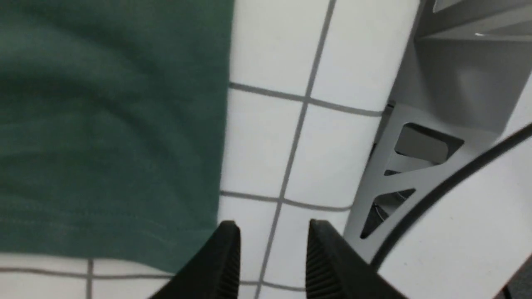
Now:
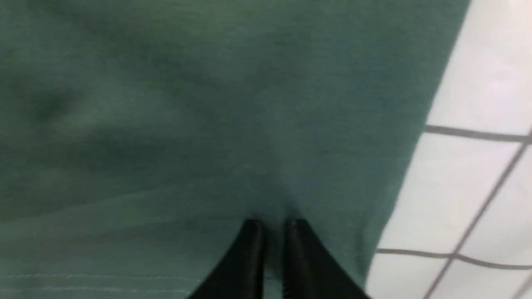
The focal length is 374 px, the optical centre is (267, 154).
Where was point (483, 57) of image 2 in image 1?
[259, 36]
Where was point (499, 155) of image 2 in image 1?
[289, 110]
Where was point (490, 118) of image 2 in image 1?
[276, 81]
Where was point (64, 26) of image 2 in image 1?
out of view
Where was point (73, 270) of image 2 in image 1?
out of view
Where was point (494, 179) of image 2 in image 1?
[292, 130]
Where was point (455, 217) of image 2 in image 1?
[271, 162]
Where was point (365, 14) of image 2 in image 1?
out of view
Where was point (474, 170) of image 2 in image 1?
[275, 122]
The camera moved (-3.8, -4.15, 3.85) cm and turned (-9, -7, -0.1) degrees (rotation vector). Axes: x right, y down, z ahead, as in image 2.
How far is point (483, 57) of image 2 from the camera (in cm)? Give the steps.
Same point in image 1: (259, 36)
Lens distortion: small
Without the rotation = (259, 36) rotated by (9, 7, 0.1) degrees = (306, -33)
Parallax in x = 306 - 483 = -177 px
Pixels from centre = 306 - 267 = 39 px
Depth = (focal length * move right - pixels from centre * move ahead) / parallax = (374 * (-3.8) - 39 * 3.85) / (-177) = (-1421.2 - 150.15) / (-177) = -1571.35 / (-177) = 8.9 cm
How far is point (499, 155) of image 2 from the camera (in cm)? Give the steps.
Same point in image 1: (289, 110)
Lens distortion: small
Without the rotation = (289, 110) rotated by (9, 7, 0.1) degrees = (337, 48)
Parallax in x = 337 - 499 = -162 px
Pixels from centre = 337 - 267 = 70 px
Depth = (focal length * move right - pixels from centre * move ahead) / parallax = (374 * (-3.8) - 70 * 3.85) / (-162) = (-1421.2 - 269.5) / (-162) = -1690.7 / (-162) = 10.4 cm
